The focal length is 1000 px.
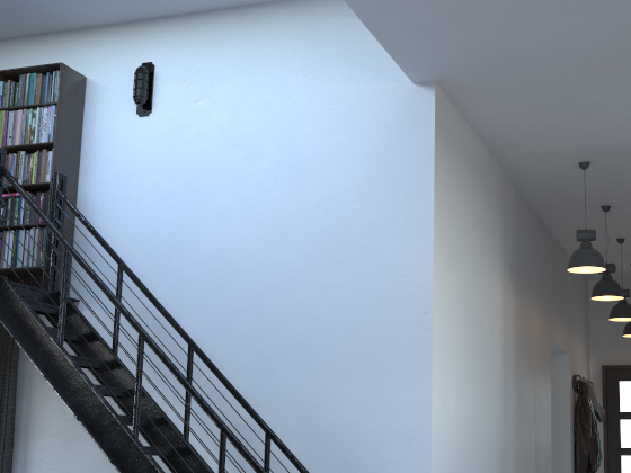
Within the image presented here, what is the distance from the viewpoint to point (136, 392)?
18.5 feet

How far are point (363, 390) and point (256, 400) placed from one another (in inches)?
28.2

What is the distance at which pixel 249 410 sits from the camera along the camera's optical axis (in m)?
5.96

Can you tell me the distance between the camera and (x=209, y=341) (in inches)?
256

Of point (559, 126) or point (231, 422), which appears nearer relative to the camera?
point (231, 422)

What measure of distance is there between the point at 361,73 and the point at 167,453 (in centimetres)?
267

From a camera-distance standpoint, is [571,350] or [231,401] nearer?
[231,401]

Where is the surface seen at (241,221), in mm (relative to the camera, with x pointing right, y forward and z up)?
(-482, 6599, 98)

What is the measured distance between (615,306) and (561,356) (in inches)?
42.4

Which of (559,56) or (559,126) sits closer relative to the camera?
(559,56)

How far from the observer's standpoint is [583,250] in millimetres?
7592

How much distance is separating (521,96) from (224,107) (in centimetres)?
198

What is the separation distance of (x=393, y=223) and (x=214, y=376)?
4.99 feet

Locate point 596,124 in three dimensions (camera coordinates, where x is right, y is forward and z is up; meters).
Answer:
(1.97, 6.93, 0.79)

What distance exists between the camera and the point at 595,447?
1105cm

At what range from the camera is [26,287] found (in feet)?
20.0

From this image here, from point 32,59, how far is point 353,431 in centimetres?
375

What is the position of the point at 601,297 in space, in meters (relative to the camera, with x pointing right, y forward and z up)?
(2.64, 9.09, -0.57)

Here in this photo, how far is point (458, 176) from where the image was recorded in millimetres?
6696

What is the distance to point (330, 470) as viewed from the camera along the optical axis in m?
6.00

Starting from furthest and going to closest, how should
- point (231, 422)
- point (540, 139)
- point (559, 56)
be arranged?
point (540, 139), point (231, 422), point (559, 56)

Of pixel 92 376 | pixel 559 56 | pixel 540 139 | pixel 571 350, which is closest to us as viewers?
pixel 559 56

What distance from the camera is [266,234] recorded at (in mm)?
6508
